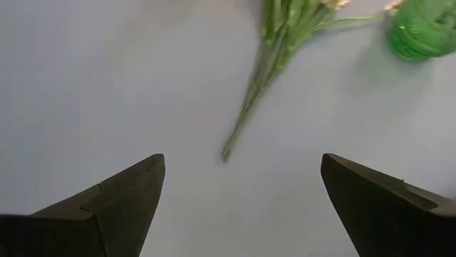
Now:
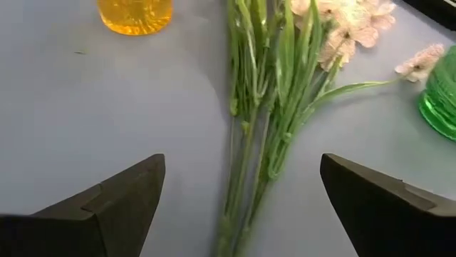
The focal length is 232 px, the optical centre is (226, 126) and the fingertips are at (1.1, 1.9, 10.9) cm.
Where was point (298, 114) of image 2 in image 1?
[301, 35]
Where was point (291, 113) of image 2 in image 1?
[296, 34]
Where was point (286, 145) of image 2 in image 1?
[287, 53]
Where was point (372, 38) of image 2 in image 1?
out of view
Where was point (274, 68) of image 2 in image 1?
[290, 7]
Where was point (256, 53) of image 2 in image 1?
out of view
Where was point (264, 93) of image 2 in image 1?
[282, 24]
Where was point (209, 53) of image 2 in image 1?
out of view
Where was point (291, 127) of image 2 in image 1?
[294, 43]
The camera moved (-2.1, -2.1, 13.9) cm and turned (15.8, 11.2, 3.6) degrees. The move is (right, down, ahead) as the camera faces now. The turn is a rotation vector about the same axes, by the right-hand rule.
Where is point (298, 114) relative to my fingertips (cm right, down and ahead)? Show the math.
In image 1: (301, 35)
Lens distortion: small
Without the rotation = (301, 35) rotated by (-15.8, -11.2, -3.6) degrees = (247, 103)
Parallax in x = 247 - 298 = -51 px
Pixels from centre = 247 - 226 = 21 px
Depth = (focal length * move right - pixels from centre * move ahead) / parallax = (232 * (-2.1) - 21 * 13.9) / (-51) = (-487.2 - 291.9) / (-51) = -779.1 / (-51) = 15.3 cm
Right of the camera = (x - centre x) * depth / focal length = (298 - 226) * 15.3 / 232 = 4.7 cm
Down from the camera = (y - centre y) * depth / focal length = (114 - 126) * 15.3 / 232 = -0.8 cm
From the fingertips = (right, down, depth) - fingertips = (4.7, -0.8, 15.3) - (1.1, 1.9, 10.9) = (3.6, -2.7, 4.4) cm
Would the fingertips close on that exact spot? no
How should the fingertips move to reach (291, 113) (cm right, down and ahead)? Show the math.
In image 1: (296, 34)
Lens distortion: small
Without the rotation = (296, 34) rotated by (-15.8, -11.2, -3.6) degrees = (242, 102)
Parallax in x = 242 - 291 = -49 px
Pixels from centre = 242 - 226 = 16 px
Depth = (focal length * move right - pixels from centre * move ahead) / parallax = (232 * (-2.1) - 16 * 13.9) / (-49) = (-487.2 - 222.4) / (-49) = -709.6 / (-49) = 14.5 cm
Right of the camera = (x - centre x) * depth / focal length = (291 - 226) * 14.5 / 232 = 4.1 cm
Down from the camera = (y - centre y) * depth / focal length = (113 - 126) * 14.5 / 232 = -0.8 cm
From the fingertips = (right, down, depth) - fingertips = (4.1, -0.8, 14.5) - (1.1, 1.9, 10.9) = (3.0, -2.7, 3.6) cm
Would the fingertips close on that exact spot? no
